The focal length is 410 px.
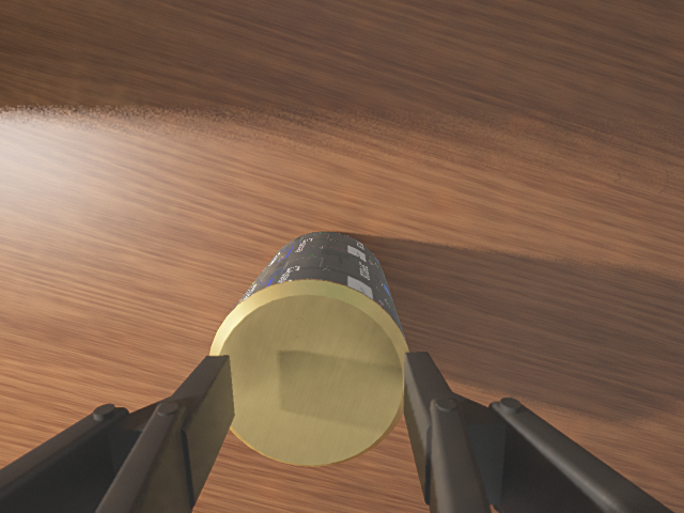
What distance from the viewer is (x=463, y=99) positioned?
0.747 ft

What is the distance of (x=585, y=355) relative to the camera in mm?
260

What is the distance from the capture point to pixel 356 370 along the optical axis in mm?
144

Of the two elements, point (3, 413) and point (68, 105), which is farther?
point (3, 413)

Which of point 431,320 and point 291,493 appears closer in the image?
point 431,320

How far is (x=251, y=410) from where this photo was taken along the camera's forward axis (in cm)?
14.8

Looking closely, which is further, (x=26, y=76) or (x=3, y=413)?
(x=3, y=413)

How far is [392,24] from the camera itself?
22.0 cm

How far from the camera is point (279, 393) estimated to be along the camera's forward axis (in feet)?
0.48

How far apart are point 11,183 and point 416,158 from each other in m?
0.23

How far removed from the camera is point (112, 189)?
24.1cm

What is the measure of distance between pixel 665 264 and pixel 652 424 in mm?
109

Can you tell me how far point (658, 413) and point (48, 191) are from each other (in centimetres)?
40.3

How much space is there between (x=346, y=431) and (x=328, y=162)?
145mm

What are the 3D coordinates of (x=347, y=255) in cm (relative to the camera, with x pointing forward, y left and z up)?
(18.9, -0.3, 0.0)

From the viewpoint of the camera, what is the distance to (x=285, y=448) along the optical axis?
15.1 cm

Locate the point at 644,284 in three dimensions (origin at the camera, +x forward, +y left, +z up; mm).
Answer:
(250, -183, -17)

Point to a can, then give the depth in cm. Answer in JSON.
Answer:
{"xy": [315, 354], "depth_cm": 14.3}
